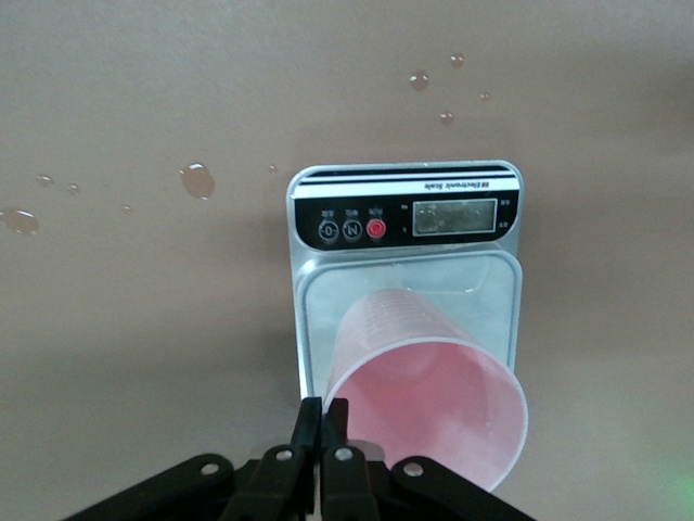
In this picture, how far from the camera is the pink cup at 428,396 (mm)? 229 mm
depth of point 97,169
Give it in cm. 24.4 cm
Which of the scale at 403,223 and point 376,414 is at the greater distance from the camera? the scale at 403,223
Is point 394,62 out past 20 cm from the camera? yes
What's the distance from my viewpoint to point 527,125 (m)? 0.273 m
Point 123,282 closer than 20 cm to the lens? no
